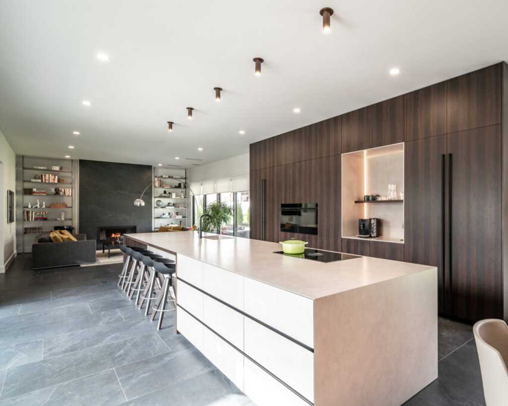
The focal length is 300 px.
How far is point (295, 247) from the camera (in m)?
2.830
